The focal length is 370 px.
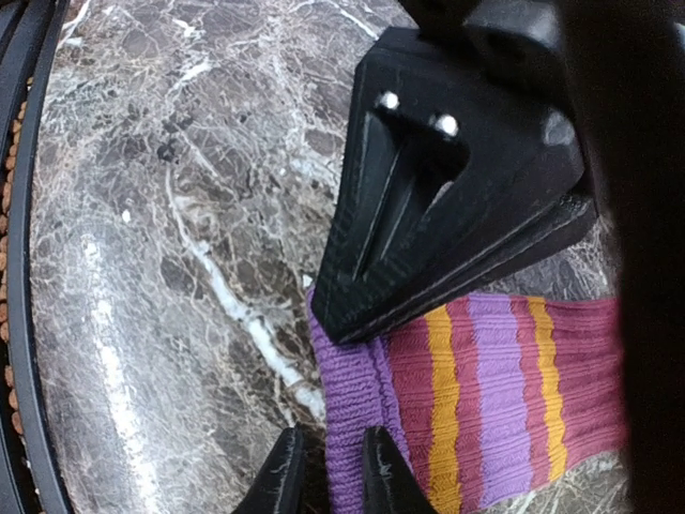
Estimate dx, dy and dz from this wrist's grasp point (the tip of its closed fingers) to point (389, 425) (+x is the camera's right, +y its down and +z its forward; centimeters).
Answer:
(1.7, -0.2, 0.8)

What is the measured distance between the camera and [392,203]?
0.10 m

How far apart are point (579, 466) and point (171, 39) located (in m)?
0.30

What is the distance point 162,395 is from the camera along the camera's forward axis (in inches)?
3.83

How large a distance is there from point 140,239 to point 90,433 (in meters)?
0.07

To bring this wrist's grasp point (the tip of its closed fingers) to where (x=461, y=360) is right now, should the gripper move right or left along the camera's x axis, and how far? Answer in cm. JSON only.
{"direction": "right", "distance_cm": 4.4}

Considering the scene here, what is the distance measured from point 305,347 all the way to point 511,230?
73 mm

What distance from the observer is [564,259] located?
0.16m

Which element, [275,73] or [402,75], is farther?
[275,73]

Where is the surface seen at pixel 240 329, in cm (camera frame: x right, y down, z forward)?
(-2.9, 2.3, 11.3)

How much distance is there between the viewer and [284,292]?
0.400 feet

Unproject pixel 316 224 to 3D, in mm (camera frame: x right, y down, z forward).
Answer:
(-6, -12, 137)

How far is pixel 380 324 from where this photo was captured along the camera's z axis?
3.89 inches

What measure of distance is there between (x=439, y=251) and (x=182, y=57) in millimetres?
172

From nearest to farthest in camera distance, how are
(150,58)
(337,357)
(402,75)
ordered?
1. (402,75)
2. (337,357)
3. (150,58)

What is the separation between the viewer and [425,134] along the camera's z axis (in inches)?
3.31

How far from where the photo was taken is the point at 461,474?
0.10 meters

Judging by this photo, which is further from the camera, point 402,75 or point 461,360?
point 461,360

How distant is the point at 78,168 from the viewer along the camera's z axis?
0.12 metres

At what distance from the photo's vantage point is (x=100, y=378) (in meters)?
0.09

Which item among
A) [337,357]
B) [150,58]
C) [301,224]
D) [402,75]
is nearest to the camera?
[402,75]

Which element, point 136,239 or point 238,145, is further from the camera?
point 238,145

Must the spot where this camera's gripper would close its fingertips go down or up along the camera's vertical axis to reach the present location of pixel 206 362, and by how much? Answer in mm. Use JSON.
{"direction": "up", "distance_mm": 20}

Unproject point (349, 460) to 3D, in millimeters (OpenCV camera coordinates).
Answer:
(5, 57, 92)

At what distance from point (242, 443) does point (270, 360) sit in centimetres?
2.8

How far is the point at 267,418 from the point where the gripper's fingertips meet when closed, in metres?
0.02

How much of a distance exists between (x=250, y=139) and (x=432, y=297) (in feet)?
0.34
